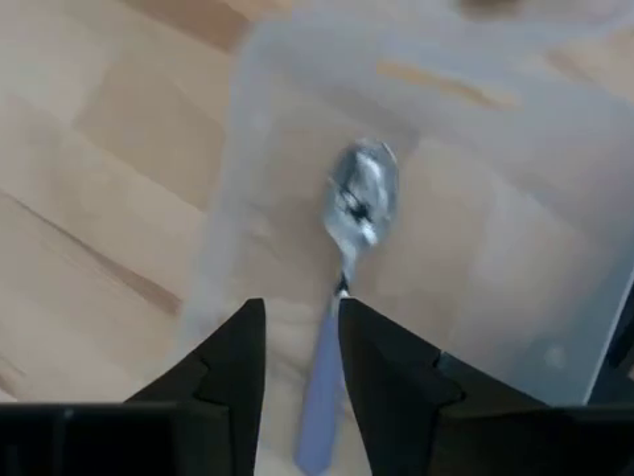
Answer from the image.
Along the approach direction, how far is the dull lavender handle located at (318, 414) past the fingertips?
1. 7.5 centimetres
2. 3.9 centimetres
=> 1
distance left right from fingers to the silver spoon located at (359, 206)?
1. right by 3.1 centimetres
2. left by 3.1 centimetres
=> 1
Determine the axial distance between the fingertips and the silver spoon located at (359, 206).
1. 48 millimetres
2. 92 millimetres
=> 2
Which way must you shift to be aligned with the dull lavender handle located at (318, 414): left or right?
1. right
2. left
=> 1
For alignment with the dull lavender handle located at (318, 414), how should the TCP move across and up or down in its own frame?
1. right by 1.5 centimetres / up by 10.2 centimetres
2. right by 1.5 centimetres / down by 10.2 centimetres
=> 2
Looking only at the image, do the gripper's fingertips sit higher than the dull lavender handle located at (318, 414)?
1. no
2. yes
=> 2
